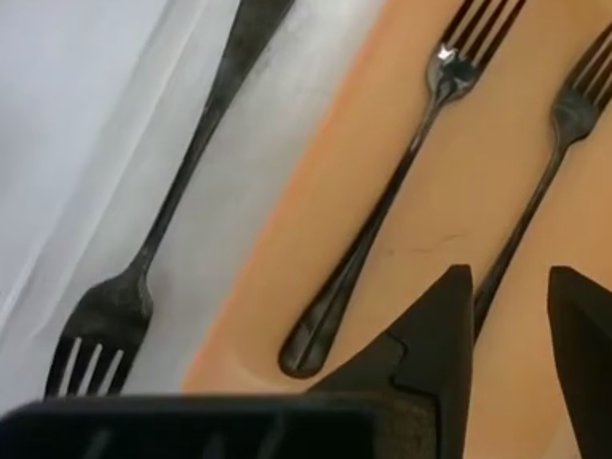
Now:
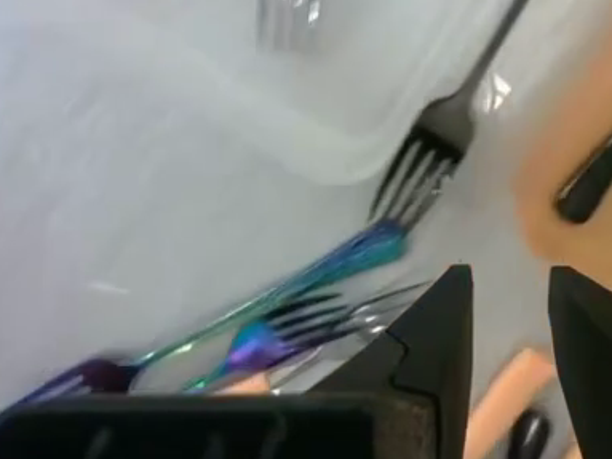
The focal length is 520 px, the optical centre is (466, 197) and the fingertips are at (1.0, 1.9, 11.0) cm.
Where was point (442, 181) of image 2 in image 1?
[120, 380]
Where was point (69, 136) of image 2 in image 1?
out of view
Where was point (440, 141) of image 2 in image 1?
[107, 333]
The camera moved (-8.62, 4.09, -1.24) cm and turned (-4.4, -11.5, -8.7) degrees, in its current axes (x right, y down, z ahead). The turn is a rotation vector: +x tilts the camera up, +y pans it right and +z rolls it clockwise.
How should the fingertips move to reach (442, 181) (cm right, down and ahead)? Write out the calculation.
Same point in image 1: (120, 380)
Lens distortion: small
With the camera's turn undone = (120, 380) rotated by (4.4, 11.5, 8.7) degrees = (242, 280)
Shift in x = 242 - 442 = -200 px
Pixels from centre = 242 - 466 = -224 px
Depth = (focal length * move right - pixels from centre * move ahead) / shift = (520 * (-8.62) - (-224) * (-1.24)) / (-200) = (-4482.4 - 277.76) / (-200) = -4760.16 / (-200) = 23.8 cm
Right of the camera = (x - centre x) * depth / focal length = (442 - 466) * 23.8 / 520 = -1.1 cm
Down from the camera = (y - centre y) * depth / focal length = (181 - 197) * 23.8 / 520 = -0.7 cm
From the fingertips = (right, down, depth) - fingertips = (-1.1, -0.7, 23.8) - (1.0, 1.9, 11.0) = (-2.1, -2.6, 12.8) cm
Is that point where the fingertips would close? no
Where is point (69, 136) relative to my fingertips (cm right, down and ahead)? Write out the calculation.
Same point in image 1: out of view, so can't triangulate
Estimated depth: about 22.0 cm
Right of the camera: about -17.1 cm
Down from the camera: about -2.6 cm
From the fingertips = (right, down, depth) - fingertips = (-17.1, -2.6, 22.0) - (1.0, 1.9, 11.0) = (-18.1, -4.5, 11.0) cm
Is that point where the fingertips would close? no
